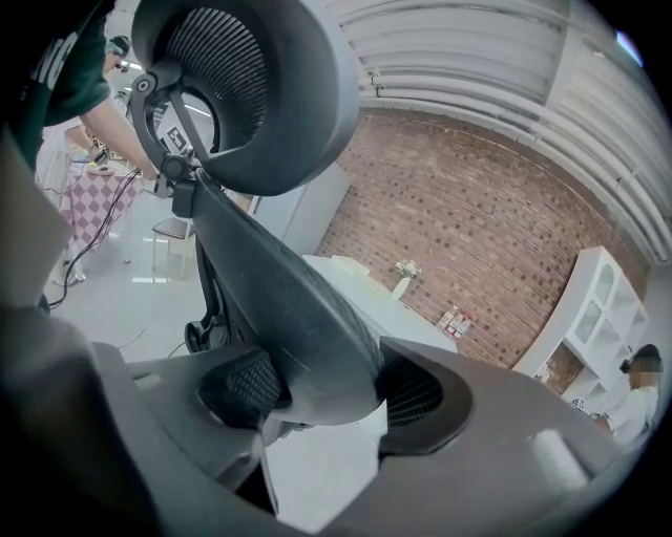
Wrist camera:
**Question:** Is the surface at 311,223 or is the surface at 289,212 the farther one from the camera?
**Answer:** the surface at 311,223

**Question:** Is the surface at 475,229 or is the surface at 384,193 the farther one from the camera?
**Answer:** the surface at 384,193

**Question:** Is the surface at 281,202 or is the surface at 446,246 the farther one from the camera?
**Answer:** the surface at 281,202

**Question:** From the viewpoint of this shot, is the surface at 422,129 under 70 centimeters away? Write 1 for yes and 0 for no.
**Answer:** 0

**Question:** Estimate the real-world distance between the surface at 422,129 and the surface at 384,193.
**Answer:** about 82 centimeters

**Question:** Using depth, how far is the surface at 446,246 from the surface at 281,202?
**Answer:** about 143 centimeters

